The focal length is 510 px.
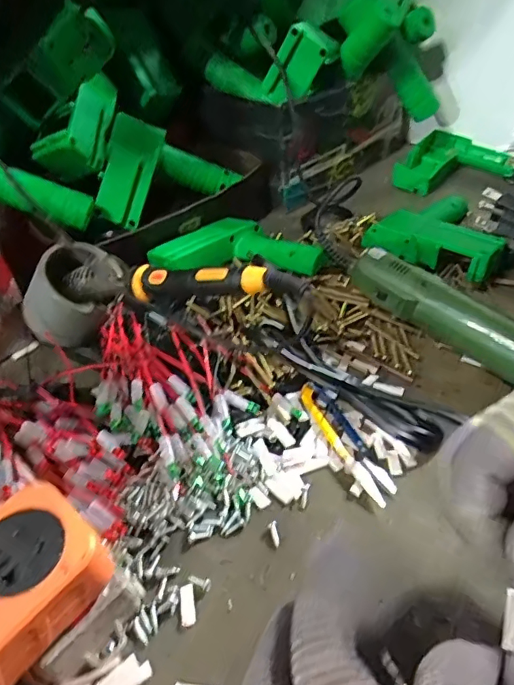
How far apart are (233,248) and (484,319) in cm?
23.0

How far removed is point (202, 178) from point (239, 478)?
337 mm

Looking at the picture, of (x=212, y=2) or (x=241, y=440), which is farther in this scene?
(x=212, y=2)

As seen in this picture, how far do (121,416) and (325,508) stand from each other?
141 mm

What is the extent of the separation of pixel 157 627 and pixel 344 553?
4.31 inches

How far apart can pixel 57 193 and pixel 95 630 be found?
36.5 cm

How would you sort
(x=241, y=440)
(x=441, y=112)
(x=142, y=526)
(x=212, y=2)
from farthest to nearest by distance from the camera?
1. (x=441, y=112)
2. (x=212, y=2)
3. (x=241, y=440)
4. (x=142, y=526)

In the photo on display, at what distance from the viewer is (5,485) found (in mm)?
294

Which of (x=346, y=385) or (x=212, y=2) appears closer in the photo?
(x=346, y=385)

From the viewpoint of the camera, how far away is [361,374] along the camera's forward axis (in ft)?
1.291

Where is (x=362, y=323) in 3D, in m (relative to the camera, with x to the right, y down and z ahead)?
(0.089, -0.016, 0.428)

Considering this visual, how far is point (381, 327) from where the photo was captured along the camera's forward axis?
425 mm

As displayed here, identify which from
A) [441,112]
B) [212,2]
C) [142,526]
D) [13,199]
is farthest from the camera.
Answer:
[441,112]

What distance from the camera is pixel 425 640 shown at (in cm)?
25.4

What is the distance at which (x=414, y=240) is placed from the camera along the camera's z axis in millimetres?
452

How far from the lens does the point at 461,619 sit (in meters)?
0.261

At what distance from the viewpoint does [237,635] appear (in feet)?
0.860

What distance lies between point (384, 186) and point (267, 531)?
1.452ft

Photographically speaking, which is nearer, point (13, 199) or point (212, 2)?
point (13, 199)

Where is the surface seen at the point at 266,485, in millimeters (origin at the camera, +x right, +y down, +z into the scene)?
(6, 91, 324)

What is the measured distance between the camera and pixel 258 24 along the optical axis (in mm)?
523

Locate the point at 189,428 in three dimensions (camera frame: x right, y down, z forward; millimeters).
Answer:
(-43, 56, 329)

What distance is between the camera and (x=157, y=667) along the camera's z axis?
9.92 inches
